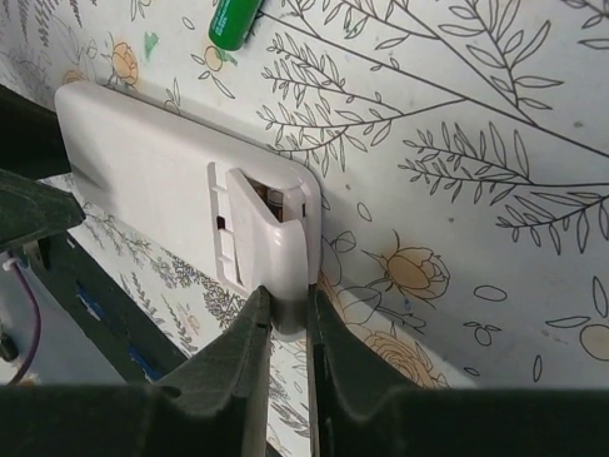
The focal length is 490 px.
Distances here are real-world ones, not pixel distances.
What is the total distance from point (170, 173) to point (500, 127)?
10.6 centimetres

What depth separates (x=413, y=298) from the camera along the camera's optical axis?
139mm

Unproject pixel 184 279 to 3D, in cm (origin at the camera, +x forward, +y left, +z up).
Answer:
(23.6, 5.8, -2.5)

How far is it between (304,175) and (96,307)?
28.0 cm

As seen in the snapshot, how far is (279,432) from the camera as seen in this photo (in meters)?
0.23

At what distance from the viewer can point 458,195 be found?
0.381ft

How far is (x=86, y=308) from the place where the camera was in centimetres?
37.8

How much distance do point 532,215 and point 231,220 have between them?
85 millimetres

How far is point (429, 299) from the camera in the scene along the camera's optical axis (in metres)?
0.14

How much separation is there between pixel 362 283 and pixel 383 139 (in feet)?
0.16

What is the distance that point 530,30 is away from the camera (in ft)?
0.30

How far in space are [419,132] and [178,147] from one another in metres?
0.08

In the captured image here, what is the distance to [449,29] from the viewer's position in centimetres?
10.2

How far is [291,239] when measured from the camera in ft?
0.43

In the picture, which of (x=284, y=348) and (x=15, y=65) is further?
(x=15, y=65)

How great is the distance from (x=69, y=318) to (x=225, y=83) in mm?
363

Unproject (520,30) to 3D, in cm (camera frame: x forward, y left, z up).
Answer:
(9.3, -4.1, 3.7)

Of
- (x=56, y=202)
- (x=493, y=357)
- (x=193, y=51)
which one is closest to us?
(x=493, y=357)

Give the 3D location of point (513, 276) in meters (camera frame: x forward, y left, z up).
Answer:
(0.115, -0.049, -0.011)

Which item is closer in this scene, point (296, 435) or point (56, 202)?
point (56, 202)

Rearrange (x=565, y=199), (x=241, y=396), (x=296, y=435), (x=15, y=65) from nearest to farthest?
(x=241, y=396), (x=565, y=199), (x=296, y=435), (x=15, y=65)

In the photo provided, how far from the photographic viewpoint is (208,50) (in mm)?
156
